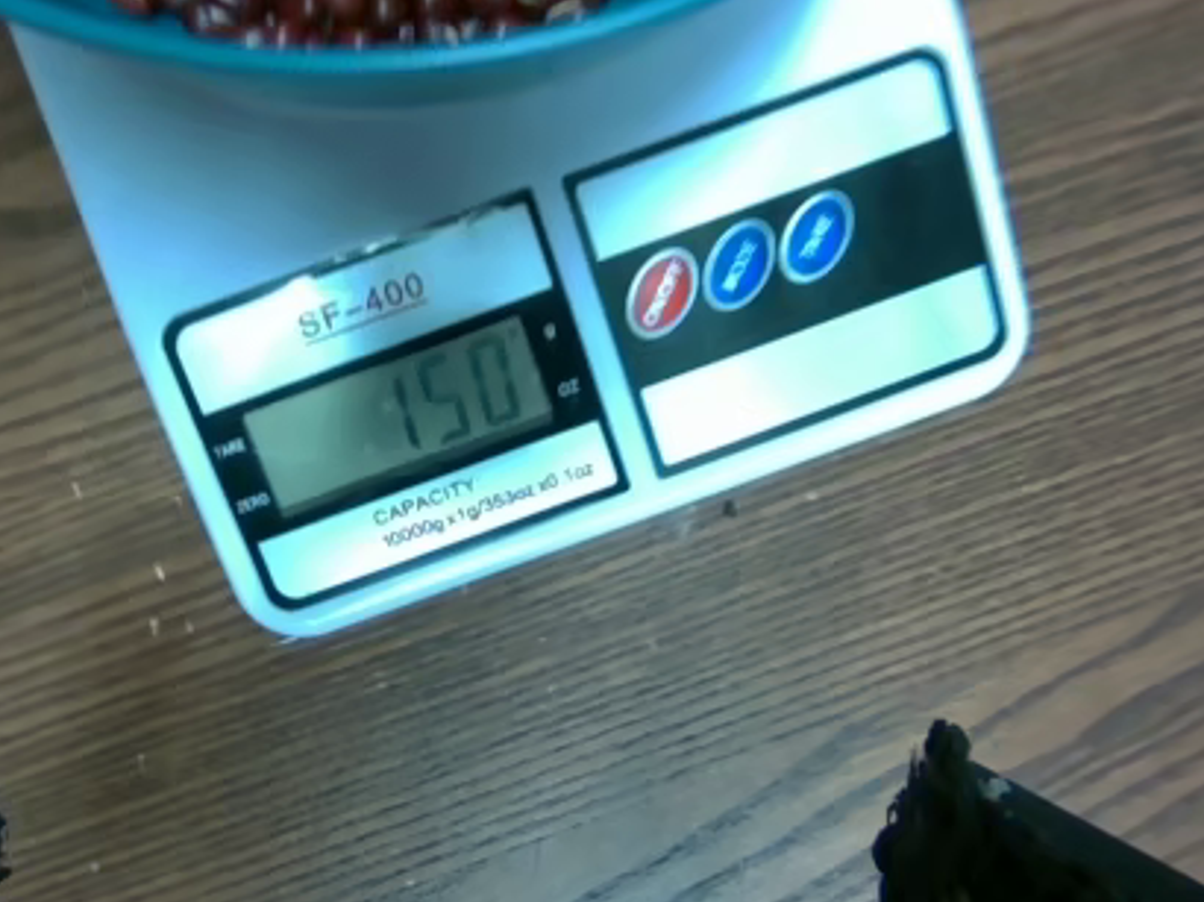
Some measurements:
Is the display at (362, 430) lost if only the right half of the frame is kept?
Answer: yes
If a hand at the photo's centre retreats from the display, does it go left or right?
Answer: right
